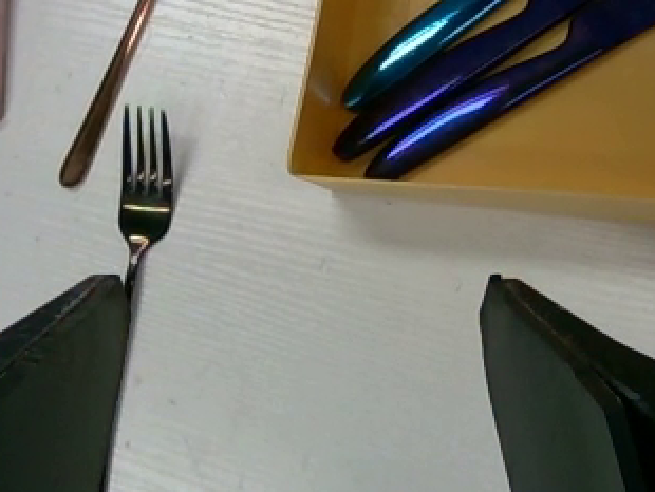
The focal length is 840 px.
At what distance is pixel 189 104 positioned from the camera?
13.97 inches

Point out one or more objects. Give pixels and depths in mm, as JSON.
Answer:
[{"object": "pulled-out yellow drawer", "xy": [582, 193], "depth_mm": 293}]

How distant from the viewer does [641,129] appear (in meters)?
0.32

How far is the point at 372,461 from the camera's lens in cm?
33.7

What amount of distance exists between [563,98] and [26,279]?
0.24 metres

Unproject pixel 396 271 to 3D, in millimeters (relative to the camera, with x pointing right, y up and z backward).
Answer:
(27, -10, -338)

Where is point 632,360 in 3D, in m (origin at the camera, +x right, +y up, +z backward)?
(0.036, -0.013, -0.102)

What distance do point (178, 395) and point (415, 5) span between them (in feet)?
0.62

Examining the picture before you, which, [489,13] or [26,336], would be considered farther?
[489,13]

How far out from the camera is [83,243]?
0.36 meters

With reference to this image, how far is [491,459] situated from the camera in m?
0.33

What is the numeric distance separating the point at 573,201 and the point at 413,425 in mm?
107

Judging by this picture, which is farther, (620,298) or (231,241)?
(231,241)

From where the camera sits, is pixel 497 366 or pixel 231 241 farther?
pixel 231 241

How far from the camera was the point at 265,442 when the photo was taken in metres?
0.34

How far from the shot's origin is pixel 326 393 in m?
0.34

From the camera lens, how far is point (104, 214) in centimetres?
36.0

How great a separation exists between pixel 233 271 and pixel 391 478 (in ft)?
0.34
